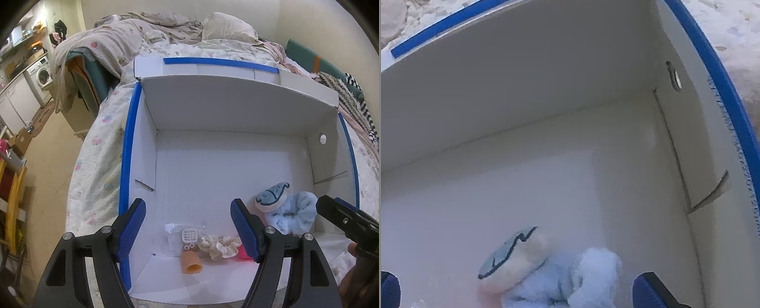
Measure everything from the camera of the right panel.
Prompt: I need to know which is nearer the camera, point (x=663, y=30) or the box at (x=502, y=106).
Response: point (x=663, y=30)

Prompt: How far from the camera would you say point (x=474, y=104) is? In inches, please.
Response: 8.5 in

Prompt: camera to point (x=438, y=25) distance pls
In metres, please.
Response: 0.356 m

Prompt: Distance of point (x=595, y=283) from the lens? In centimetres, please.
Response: 13.6 cm

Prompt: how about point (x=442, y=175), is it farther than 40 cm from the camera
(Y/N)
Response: N

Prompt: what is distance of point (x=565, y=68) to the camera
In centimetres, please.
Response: 19.9 cm

